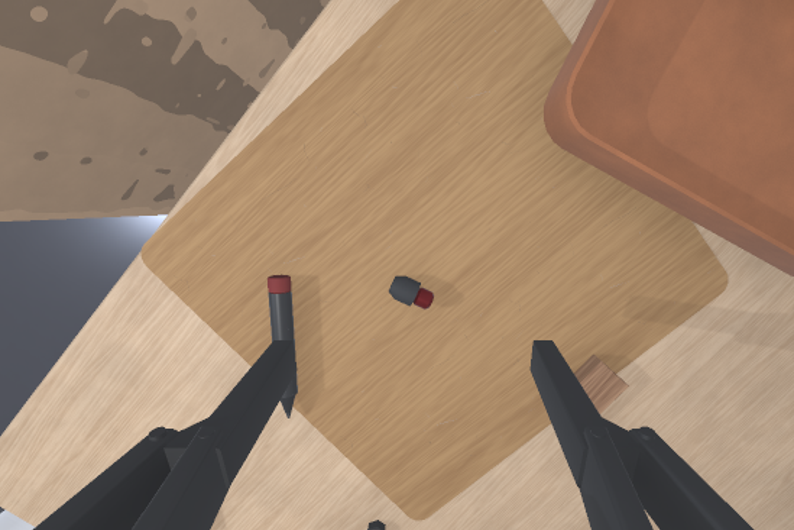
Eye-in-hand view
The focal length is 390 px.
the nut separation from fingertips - 259mm.
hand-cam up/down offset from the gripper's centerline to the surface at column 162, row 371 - Down 88mm.
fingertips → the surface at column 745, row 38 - 337mm.
